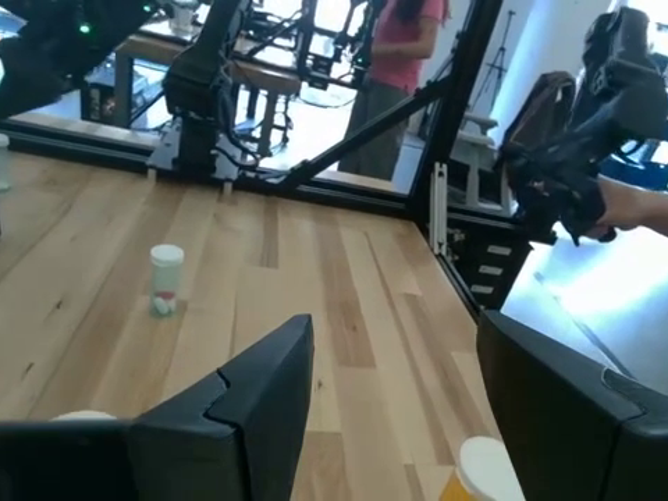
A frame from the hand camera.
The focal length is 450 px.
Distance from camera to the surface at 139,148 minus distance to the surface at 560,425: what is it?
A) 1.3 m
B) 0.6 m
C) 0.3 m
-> B) 0.6 m
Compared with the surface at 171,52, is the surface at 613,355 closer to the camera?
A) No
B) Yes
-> A) No
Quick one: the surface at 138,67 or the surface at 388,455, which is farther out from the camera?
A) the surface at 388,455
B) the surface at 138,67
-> B) the surface at 138,67
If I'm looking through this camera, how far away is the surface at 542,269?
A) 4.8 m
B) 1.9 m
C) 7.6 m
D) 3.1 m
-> D) 3.1 m
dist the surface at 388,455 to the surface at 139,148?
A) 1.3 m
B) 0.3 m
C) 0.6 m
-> C) 0.6 m
